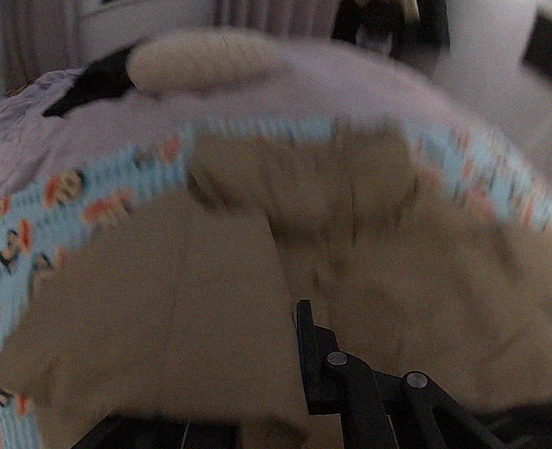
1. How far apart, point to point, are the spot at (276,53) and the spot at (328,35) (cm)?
126.1cm
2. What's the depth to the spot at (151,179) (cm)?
27.4cm
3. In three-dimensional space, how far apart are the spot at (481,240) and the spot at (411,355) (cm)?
17.8cm
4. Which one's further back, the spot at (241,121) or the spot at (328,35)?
The spot at (328,35)
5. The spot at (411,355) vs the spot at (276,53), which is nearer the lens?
The spot at (411,355)
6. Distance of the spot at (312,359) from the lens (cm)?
7.6cm
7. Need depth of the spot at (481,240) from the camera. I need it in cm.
22.4cm
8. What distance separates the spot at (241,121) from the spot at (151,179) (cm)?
16.7cm
